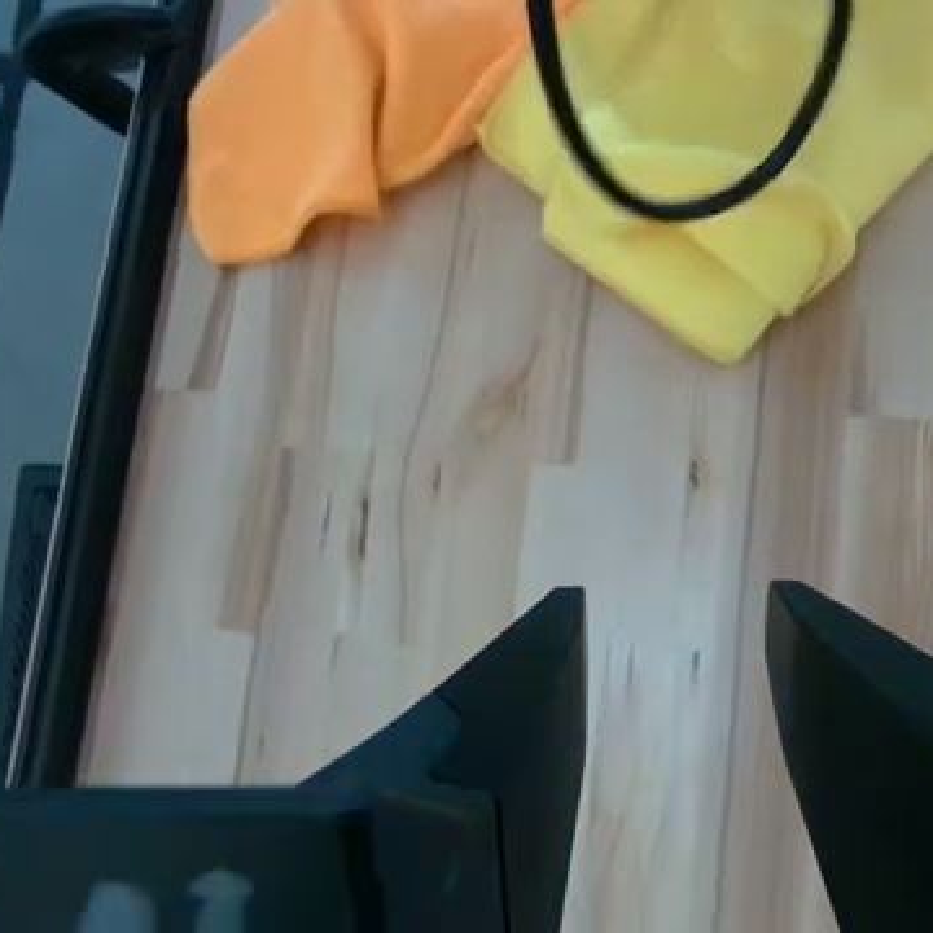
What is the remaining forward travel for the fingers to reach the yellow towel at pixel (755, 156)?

26.7 centimeters forward.

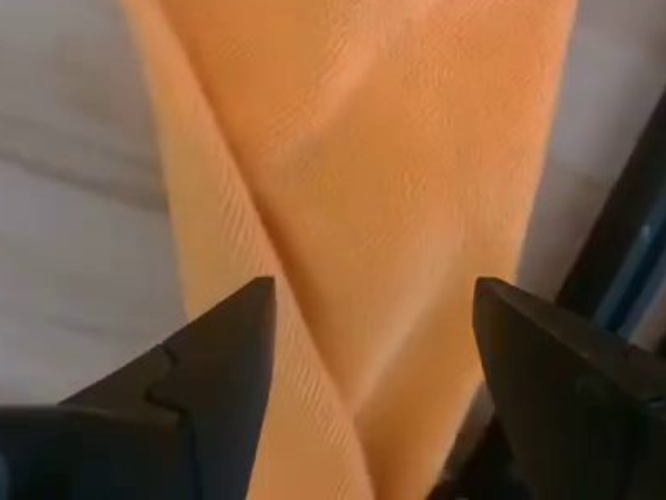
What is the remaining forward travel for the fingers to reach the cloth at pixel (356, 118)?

6.9 centimeters forward.

